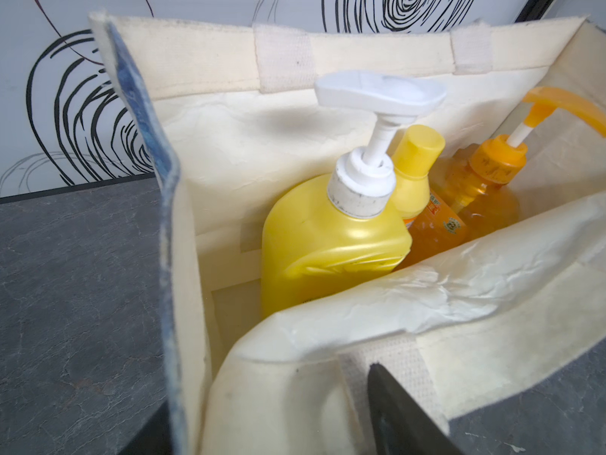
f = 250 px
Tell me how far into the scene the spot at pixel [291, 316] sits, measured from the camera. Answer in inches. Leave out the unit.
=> 4.3
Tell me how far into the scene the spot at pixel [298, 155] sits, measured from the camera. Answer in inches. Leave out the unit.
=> 7.1
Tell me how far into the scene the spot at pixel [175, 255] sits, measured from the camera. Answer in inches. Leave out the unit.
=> 2.6
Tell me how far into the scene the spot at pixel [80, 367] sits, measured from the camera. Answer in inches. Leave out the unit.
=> 10.4
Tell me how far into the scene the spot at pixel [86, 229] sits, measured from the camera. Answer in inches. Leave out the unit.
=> 14.0
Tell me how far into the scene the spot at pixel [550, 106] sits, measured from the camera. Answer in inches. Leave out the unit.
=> 7.4
